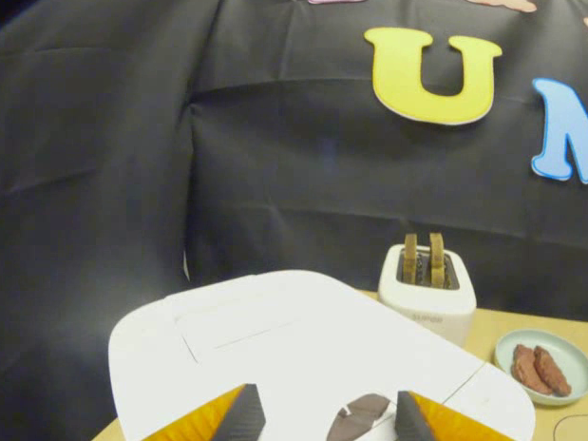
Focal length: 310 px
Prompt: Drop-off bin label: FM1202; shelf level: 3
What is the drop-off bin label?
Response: The drop-off bin label is FM1202.

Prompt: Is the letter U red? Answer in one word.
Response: Yellow

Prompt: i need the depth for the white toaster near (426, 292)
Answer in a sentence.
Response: That's 14.9 in.

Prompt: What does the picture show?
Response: A gripper is over a table holding kitchen-type items, including a large white object, in front of a dark backdrop decorated with colourful letters.

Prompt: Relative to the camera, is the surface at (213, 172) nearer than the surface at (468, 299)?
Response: nope

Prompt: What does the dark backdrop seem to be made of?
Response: Creased fabric or sheeting

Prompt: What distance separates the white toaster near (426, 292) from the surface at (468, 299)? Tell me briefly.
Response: 2.4 in

